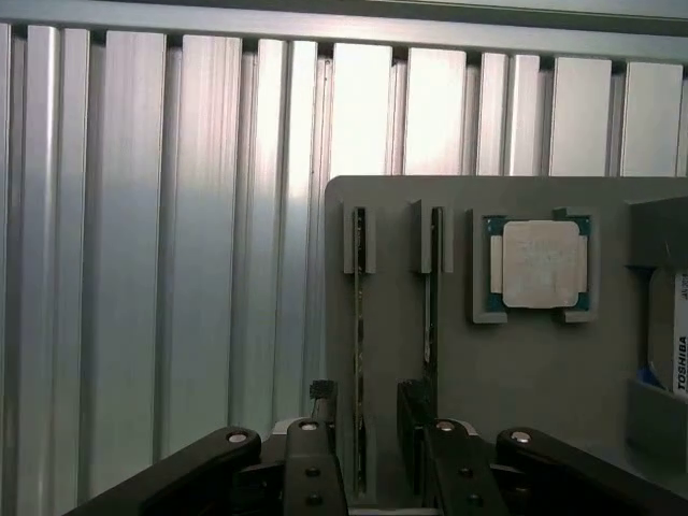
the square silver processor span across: 4.7 cm
